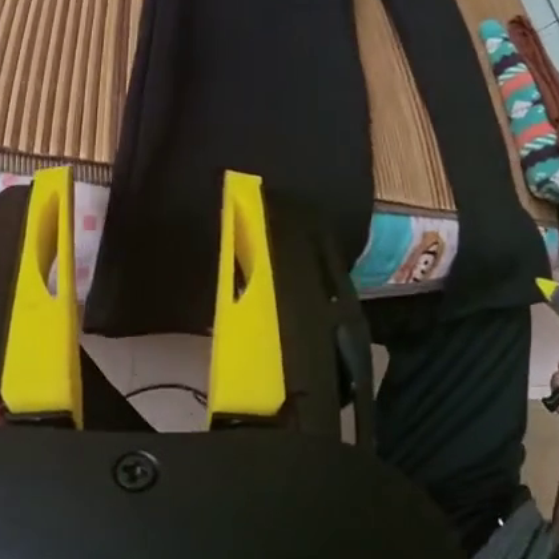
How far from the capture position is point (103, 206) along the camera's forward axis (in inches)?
8.70

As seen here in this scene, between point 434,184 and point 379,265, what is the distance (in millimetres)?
136

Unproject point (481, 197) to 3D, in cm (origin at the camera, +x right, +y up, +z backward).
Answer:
(26.7, 8.8, -46.4)

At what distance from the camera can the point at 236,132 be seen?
27.4 centimetres

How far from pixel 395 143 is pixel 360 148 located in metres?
0.098

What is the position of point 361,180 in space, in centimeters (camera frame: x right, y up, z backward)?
(7.7, 8.6, -34.0)

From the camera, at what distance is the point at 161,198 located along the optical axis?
238 millimetres

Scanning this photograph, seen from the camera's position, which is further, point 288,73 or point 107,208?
point 288,73

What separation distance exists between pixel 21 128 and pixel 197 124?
12.8 cm

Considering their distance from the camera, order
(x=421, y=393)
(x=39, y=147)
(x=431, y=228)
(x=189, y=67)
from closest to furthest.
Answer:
(x=39, y=147) → (x=189, y=67) → (x=431, y=228) → (x=421, y=393)

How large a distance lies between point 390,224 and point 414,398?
14.64 inches

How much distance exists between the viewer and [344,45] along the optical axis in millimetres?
346

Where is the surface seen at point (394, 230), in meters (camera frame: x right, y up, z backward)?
(0.123, 0.046, -0.399)

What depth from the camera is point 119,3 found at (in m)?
0.212

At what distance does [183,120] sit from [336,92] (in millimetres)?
164

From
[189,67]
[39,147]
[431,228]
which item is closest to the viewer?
[39,147]

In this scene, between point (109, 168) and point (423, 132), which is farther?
point (423, 132)

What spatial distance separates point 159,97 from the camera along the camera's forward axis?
0.231m

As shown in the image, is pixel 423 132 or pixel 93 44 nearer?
pixel 93 44

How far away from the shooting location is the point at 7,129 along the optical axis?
170 mm

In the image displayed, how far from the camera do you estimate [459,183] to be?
1.525 feet

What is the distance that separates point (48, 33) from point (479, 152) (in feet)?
1.656

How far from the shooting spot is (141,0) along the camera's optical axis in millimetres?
225
